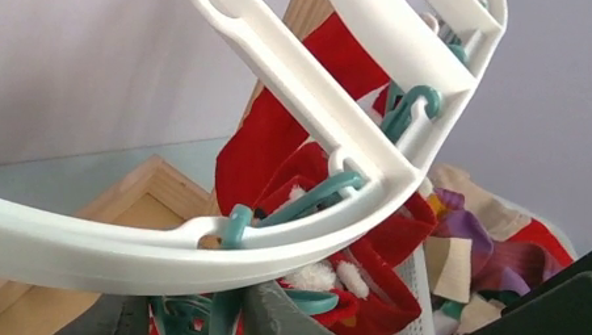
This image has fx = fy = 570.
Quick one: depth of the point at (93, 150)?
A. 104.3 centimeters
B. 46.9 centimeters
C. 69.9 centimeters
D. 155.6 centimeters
C. 69.9 centimeters

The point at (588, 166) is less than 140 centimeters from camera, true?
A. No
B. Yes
B. Yes

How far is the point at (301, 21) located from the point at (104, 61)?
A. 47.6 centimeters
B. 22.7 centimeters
B. 22.7 centimeters

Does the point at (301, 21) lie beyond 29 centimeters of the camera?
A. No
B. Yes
B. Yes

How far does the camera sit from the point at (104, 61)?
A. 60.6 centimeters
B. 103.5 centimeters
A. 60.6 centimeters

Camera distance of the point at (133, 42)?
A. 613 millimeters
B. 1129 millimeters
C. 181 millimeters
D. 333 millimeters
A. 613 millimeters

